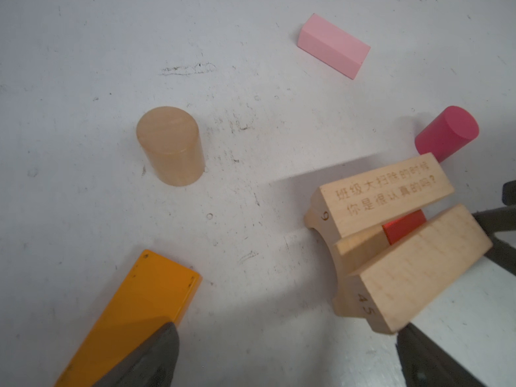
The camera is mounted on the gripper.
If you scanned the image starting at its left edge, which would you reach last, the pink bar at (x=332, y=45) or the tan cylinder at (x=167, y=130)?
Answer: The pink bar.
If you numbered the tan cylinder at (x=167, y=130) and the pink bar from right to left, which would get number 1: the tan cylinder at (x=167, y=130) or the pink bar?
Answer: The pink bar.
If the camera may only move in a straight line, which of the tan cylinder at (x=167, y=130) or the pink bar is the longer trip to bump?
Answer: The pink bar.
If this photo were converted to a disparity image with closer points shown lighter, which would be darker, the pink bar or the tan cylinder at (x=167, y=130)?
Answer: The pink bar.
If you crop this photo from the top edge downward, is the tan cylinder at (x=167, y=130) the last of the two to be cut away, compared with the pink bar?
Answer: Yes.
